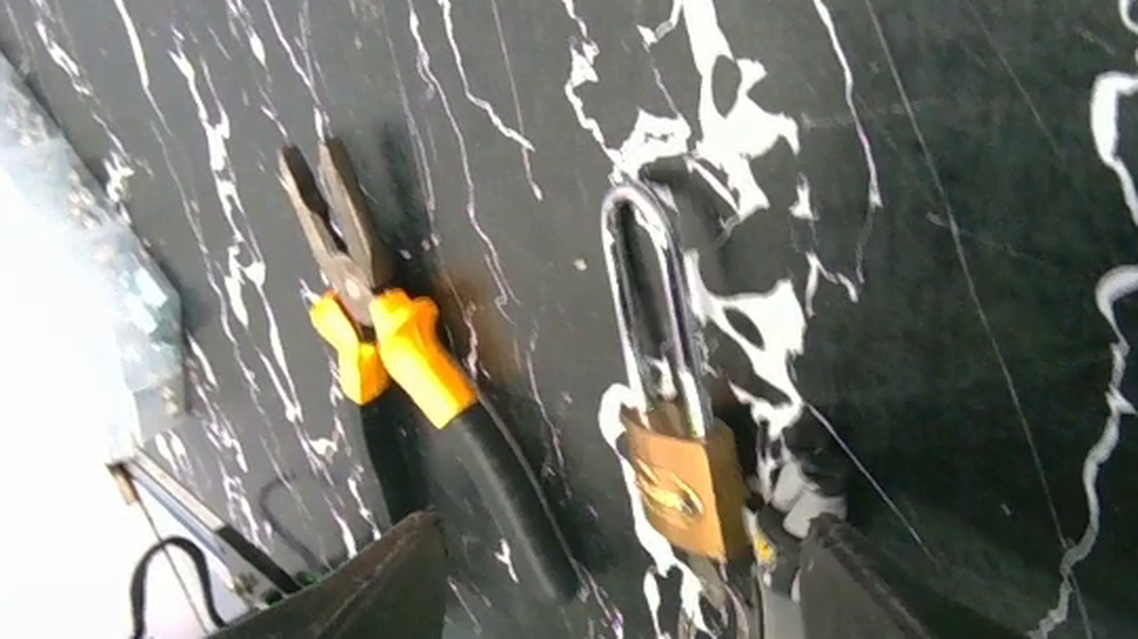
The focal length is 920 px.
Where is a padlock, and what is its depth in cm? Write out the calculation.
Pixel: (680, 442)
Edge pixels: (612, 191), (709, 559)
Apparent size = √((709 − 612)² + (559 − 191)²) = 381 px
Real size ≈ 7.6 cm
Depth = focal length × real size / apparent size = 920 × 7.6 / 381 = 18.4 cm
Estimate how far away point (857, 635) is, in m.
0.111
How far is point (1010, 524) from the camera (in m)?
0.145
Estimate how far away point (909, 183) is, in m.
0.130
